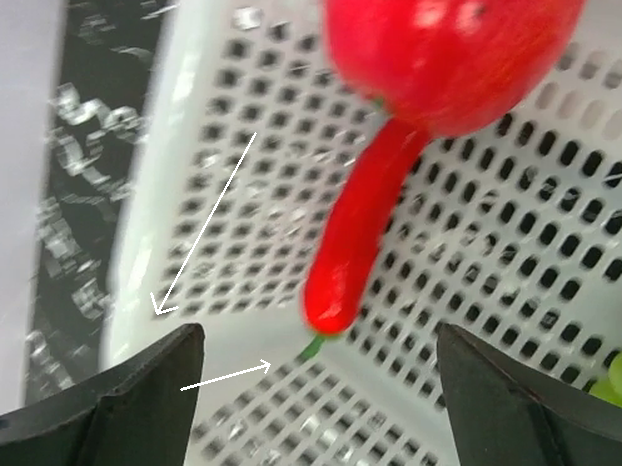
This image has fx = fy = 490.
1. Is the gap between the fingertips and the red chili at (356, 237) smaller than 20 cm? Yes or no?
yes
